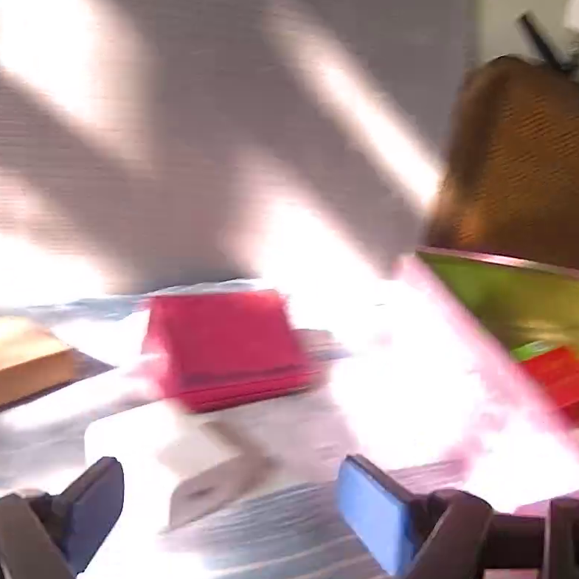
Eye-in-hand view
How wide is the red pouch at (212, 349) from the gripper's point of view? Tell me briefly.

The red pouch at (212, 349) is approximately 9.6 centimeters in width.

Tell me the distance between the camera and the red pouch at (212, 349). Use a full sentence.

The red pouch at (212, 349) has a depth from the camera of 30.9 centimeters.

